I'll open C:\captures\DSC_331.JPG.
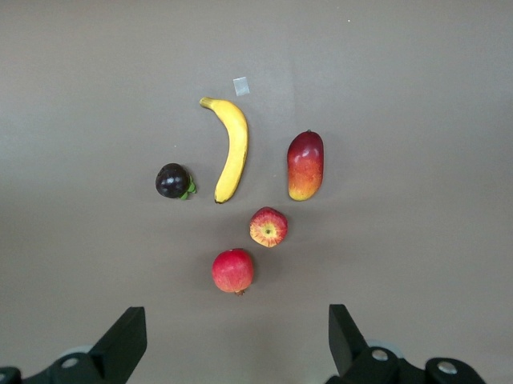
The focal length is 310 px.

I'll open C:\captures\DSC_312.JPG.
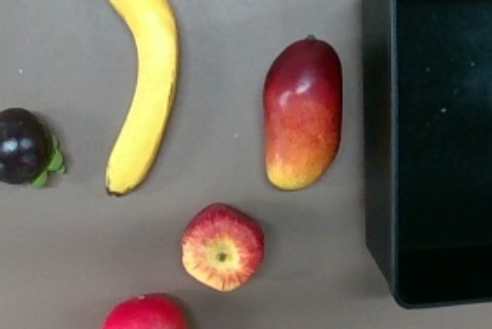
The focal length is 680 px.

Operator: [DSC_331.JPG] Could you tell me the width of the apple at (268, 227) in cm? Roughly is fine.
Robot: 7 centimetres
